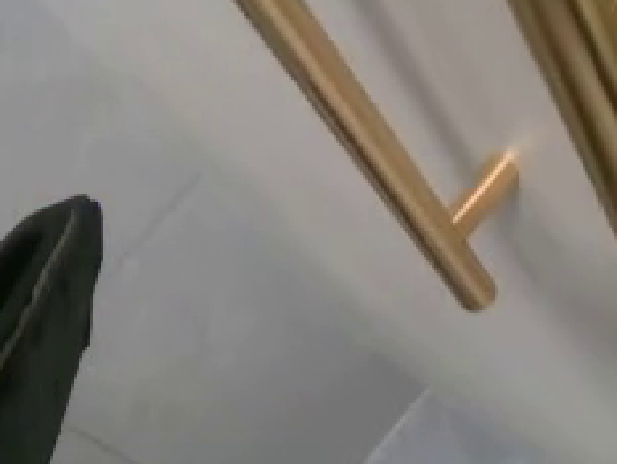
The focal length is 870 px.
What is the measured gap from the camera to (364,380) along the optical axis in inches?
30.66

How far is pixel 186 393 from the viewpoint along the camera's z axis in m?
0.675

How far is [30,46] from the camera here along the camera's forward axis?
1.680 feet

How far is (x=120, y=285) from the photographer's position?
61.0cm

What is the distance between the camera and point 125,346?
630 millimetres

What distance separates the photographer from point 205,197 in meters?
0.613

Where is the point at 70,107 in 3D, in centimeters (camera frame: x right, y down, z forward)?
(-14.2, -7.5, 53.9)

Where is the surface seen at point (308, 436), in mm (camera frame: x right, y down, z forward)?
(2, 180, 768)

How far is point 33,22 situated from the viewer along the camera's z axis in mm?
507

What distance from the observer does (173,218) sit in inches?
23.94

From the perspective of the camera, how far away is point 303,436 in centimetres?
76.4
